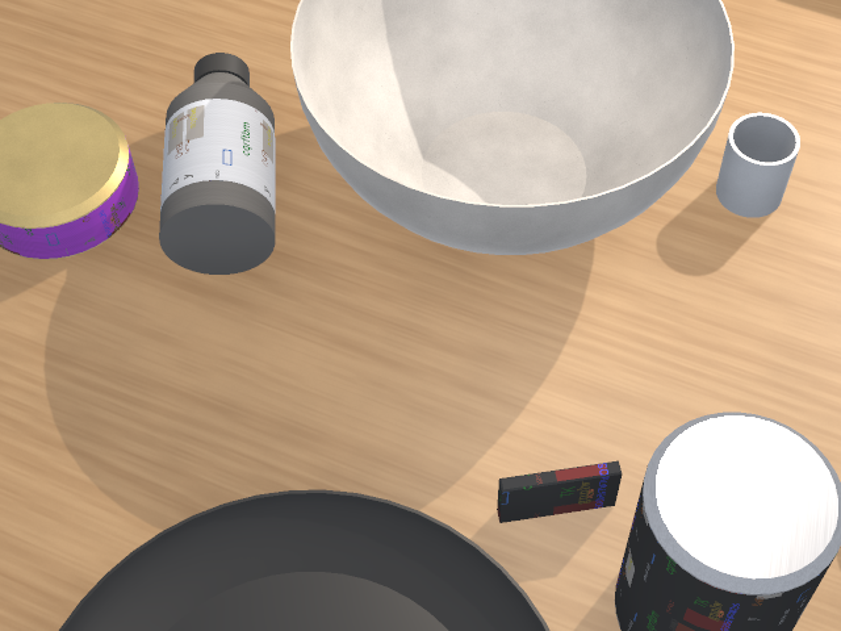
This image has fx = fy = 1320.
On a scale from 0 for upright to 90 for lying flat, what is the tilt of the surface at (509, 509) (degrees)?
0
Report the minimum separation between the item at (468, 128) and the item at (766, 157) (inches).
1.0
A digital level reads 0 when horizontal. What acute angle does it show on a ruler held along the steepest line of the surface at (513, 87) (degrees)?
39
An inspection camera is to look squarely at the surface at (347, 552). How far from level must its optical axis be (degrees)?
74
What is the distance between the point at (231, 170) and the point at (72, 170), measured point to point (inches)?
3.5
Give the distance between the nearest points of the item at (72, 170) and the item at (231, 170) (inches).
0.7
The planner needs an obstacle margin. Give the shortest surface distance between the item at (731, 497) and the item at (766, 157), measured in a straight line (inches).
7.3
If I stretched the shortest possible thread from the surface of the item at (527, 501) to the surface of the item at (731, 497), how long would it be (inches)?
0.9
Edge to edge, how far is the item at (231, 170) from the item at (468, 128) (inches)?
1.3
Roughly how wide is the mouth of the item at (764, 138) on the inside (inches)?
1.2
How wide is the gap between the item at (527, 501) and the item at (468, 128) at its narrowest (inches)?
4.0
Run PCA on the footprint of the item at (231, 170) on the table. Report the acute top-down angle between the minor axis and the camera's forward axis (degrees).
86
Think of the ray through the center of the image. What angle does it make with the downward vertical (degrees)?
34
